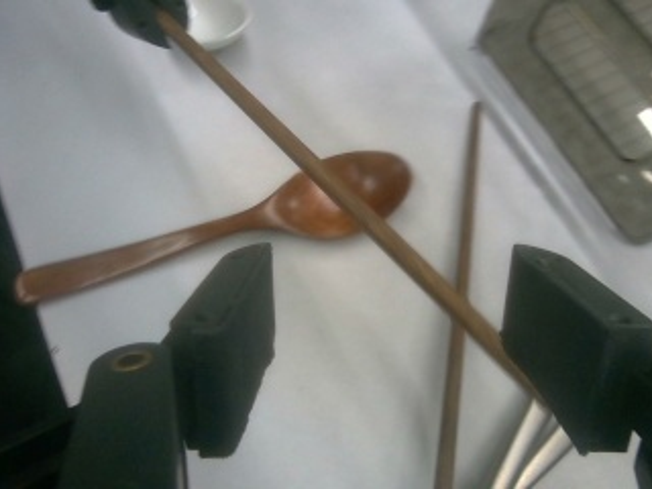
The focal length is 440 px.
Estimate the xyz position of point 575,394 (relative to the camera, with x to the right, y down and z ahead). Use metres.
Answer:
(0.041, 0.025, 0.071)

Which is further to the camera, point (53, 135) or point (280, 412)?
point (53, 135)

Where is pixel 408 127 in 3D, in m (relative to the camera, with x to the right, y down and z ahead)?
(0.045, -0.063, 0.237)

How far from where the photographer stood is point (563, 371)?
0.074 metres

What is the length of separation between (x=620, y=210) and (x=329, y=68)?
0.557 feet

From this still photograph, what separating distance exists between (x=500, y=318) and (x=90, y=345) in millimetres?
185

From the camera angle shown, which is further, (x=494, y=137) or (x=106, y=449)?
(x=494, y=137)

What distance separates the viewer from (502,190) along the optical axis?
0.741ft

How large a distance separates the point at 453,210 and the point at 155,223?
0.146 m

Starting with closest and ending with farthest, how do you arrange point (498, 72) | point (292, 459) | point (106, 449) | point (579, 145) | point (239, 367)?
point (106, 449) < point (239, 367) < point (292, 459) < point (579, 145) < point (498, 72)

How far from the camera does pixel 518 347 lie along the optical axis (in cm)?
8.8

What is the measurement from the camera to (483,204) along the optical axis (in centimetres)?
22.3

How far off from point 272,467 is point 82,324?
103mm

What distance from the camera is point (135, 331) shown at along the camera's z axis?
0.655 ft

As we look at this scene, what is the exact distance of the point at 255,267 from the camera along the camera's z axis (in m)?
0.089

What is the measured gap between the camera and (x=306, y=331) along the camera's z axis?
0.661 ft

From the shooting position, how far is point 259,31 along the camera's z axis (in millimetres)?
254
